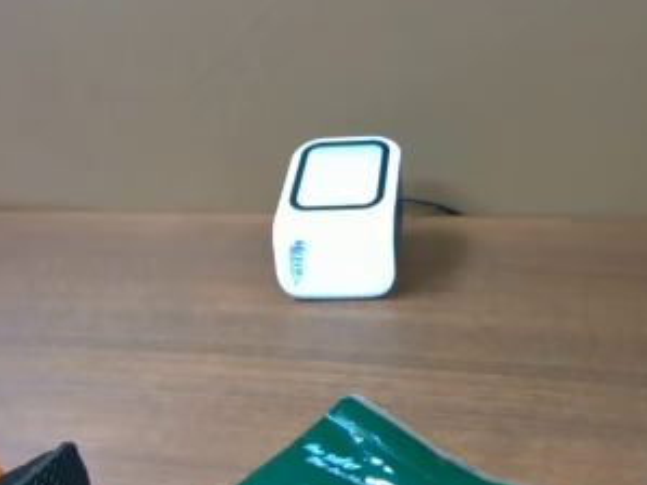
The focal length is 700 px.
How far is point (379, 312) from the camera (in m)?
0.502
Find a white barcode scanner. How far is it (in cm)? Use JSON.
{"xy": [338, 200], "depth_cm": 52.4}
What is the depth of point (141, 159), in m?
0.691
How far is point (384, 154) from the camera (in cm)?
55.9
